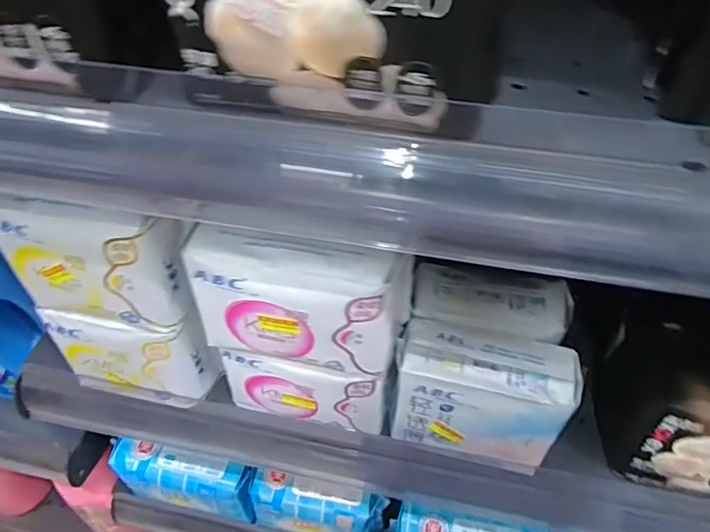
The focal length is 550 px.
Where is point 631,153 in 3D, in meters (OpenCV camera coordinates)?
(0.097, -0.039, 0.195)

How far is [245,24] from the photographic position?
171 millimetres

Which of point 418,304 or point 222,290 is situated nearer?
point 222,290

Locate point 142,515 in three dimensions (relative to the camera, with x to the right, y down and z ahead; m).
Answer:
(-0.225, 0.263, 0.567)

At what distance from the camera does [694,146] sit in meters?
0.19

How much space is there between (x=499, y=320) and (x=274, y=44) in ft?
0.74

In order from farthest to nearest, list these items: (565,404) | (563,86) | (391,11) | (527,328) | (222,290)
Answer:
(527,328) > (565,404) > (222,290) > (563,86) > (391,11)

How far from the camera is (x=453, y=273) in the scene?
36.3 cm

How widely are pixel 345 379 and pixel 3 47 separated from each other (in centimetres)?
22.8

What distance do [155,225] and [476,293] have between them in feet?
0.65

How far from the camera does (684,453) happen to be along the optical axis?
317 mm

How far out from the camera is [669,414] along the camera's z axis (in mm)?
301

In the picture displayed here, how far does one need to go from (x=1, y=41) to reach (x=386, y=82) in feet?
0.47

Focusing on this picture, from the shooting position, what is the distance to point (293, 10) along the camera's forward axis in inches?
6.49

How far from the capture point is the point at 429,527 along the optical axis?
470mm

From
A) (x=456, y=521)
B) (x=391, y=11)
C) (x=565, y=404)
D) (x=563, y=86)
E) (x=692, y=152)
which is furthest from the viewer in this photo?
(x=456, y=521)

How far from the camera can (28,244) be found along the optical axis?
28.9 cm

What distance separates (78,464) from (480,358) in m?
0.41

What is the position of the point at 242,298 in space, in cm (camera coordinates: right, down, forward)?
(-5.7, 1.7, 27.5)

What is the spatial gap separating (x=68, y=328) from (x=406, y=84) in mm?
275

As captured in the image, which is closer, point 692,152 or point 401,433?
point 692,152

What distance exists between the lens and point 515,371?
12.44 inches

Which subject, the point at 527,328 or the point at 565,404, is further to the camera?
the point at 527,328
